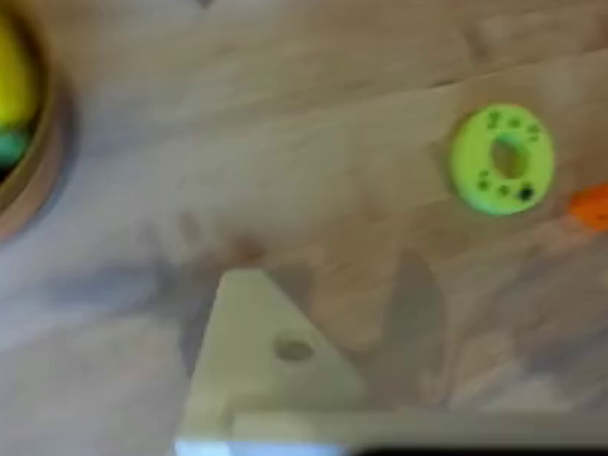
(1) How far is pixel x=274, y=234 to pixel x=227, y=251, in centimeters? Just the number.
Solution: 3.6
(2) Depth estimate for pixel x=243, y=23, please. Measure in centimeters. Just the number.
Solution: 43.4
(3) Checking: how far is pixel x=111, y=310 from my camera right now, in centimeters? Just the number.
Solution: 36.7
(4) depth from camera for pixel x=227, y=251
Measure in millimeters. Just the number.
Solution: 392
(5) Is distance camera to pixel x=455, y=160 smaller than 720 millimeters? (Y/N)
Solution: Y.
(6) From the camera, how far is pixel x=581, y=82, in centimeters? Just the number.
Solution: 50.3
